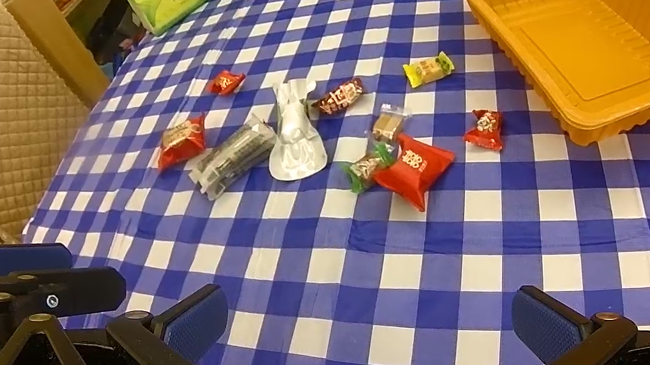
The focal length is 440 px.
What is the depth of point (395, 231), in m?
0.329
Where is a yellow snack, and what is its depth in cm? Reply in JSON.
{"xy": [427, 70], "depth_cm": 41.1}
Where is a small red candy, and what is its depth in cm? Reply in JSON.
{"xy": [421, 163], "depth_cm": 33.1}
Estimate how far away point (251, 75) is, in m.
0.496
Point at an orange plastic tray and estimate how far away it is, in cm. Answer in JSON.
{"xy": [616, 49], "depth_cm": 39.0}
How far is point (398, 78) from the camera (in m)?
0.427
